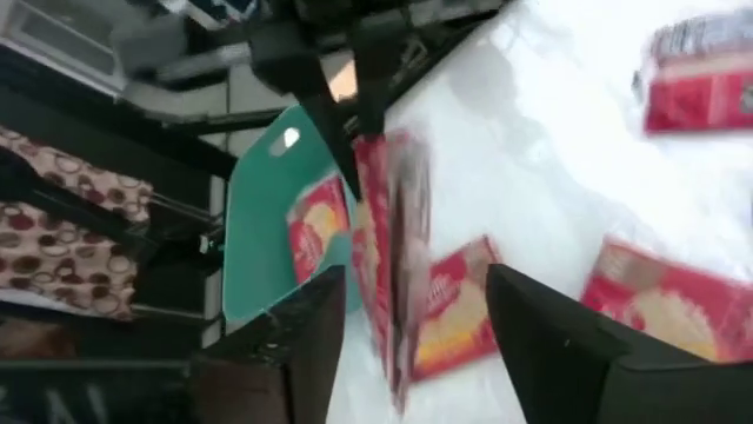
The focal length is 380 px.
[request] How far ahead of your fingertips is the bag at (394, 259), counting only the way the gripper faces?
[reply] 5.1 centimeters in the pointing direction.
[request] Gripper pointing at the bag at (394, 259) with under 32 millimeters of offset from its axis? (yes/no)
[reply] Yes.
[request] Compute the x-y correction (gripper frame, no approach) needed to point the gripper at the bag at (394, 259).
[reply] The gripper should go 0.3 centimeters left and 2.0 centimeters down.
